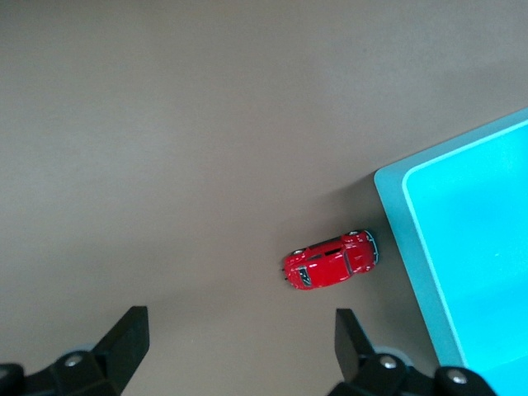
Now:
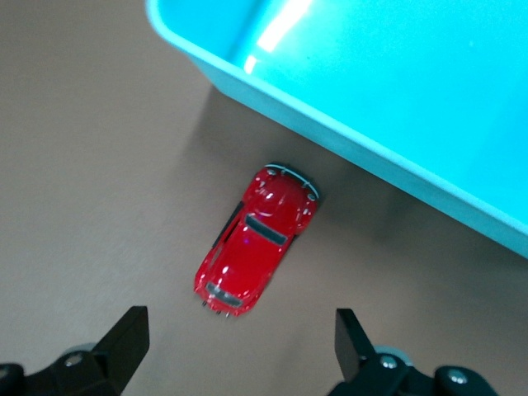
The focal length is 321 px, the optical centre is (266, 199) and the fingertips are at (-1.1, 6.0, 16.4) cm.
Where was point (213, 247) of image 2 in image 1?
[311, 247]
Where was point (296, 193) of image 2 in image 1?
[370, 255]
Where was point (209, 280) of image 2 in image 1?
[300, 263]
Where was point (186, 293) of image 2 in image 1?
[277, 257]
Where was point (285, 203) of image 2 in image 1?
[363, 256]
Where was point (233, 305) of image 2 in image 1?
[304, 283]
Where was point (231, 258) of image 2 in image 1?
[320, 262]
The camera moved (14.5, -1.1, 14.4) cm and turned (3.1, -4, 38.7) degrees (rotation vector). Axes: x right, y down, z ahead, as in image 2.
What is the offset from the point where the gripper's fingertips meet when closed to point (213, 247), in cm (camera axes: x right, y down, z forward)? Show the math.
Same point in image 1: (311, 247)
Lens distortion: small
Without the rotation = (311, 247) rotated by (-3.1, 4, -38.7) degrees = (359, 217)
Shift in x = 359 - 213 = 146 px
Pixels from centre = 359 - 266 = 93 px
Depth = (focal length * move right - pixels from centre * move ahead) / shift = (321 * 14.5 - 93 * 14.4) / 146 = (4654.5 - 1339.2) / 146 = 3315.3 / 146 = 22.7 cm
Right of the camera = (x - centre x) * depth / focal length = (213 - 266) * 22.7 / 321 = -3.7 cm
Down from the camera = (y - centre y) * depth / focal length = (247 - 199) * 22.7 / 321 = 3.4 cm
Offset = (right, down, depth) - fingertips = (-3.7, 3.4, 22.7) - (-1.1, 6.0, 16.4) = (-2.6, -2.6, 6.3) cm
Is that point where the fingertips would close? no
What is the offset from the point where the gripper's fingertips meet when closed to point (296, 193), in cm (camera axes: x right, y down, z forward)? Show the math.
Same point in image 1: (370, 255)
Lens distortion: small
Without the rotation = (370, 255) rotated by (-3.1, 4, -38.7) degrees = (413, 186)
Shift in x = 413 - 296 = 117 px
Pixels from centre = 413 - 266 = 147 px
Depth = (focal length * move right - pixels from centre * move ahead) / shift = (321 * 14.5 - 147 * 14.4) / 117 = (4654.5 - 2116.8) / 117 = 2537.7 / 117 = 21.7 cm
Right of the camera = (x - centre x) * depth / focal length = (296 - 266) * 21.7 / 321 = 2.0 cm
Down from the camera = (y - centre y) * depth / focal length = (193 - 199) * 21.7 / 321 = -0.4 cm
Offset = (right, down, depth) - fingertips = (2.0, -0.4, 21.7) - (-1.1, 6.0, 16.4) = (3.1, -6.4, 5.3) cm
Is that point where the fingertips would close? no
